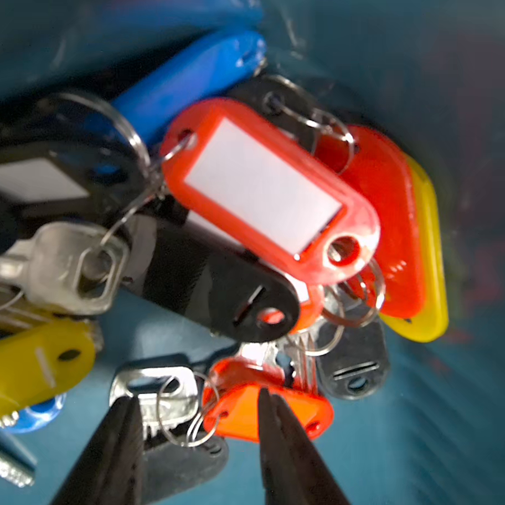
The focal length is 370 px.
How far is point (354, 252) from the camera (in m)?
0.08
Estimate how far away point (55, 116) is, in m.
0.07
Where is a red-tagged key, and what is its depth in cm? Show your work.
Location: (243, 176)
Endpoints: (172, 123), (362, 267)
Apparent size = √((362 - 172)² + (267 - 123)²) = 238 px
Physical size ≈ 4.7 cm
Distance from the camera = focal length × physical size / apparent size = 370 × 4.7 / 238 = 7.3 cm
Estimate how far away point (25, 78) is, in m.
0.07
